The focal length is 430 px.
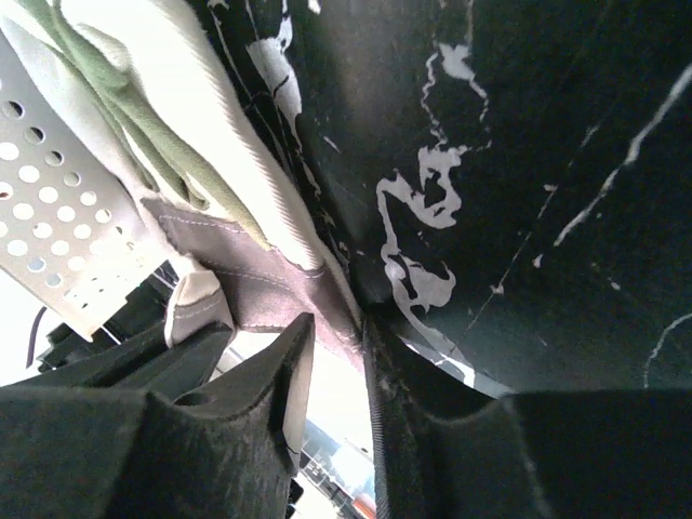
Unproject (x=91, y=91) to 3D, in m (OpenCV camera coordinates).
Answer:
(-0.097, -0.066, 0.159)

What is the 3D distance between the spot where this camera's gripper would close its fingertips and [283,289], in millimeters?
33

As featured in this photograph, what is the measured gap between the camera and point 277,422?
0.207ft

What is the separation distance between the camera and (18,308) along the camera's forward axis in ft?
2.348

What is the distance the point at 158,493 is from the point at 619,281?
0.072m

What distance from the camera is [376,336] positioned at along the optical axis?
0.377 feet

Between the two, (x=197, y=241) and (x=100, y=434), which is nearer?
(x=100, y=434)

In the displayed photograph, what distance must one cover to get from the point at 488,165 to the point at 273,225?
0.203ft

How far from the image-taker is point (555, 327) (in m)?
0.088

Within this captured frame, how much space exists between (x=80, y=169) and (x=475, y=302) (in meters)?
0.252

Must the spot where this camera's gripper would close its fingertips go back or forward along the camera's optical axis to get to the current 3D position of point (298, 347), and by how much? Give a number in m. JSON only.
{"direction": "back", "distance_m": 0.041}

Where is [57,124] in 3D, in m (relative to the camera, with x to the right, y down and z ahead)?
(-0.162, -0.078, 0.235)

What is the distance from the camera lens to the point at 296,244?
11.6 cm

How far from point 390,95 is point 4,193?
0.245 m

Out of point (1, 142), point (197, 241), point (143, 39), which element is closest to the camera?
point (143, 39)

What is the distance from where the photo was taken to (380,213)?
0.103 meters

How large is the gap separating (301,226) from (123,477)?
87 millimetres

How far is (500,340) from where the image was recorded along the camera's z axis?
0.105m

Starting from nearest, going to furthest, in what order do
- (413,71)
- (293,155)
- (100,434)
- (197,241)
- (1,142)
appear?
(100,434) → (413,71) → (293,155) → (197,241) → (1,142)

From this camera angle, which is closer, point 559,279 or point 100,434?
point 100,434

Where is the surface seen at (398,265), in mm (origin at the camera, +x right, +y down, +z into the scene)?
(14, 0, 114)

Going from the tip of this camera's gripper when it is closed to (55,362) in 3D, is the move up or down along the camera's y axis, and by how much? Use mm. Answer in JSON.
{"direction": "down", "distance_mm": 86}

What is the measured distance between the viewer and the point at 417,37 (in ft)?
0.210

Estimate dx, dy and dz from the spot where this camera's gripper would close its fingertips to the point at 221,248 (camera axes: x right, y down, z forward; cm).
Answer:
(-5.2, -2.6, 3.4)

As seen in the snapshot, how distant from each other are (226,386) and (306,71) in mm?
64

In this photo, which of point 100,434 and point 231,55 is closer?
point 100,434

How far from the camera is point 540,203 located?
7.0cm
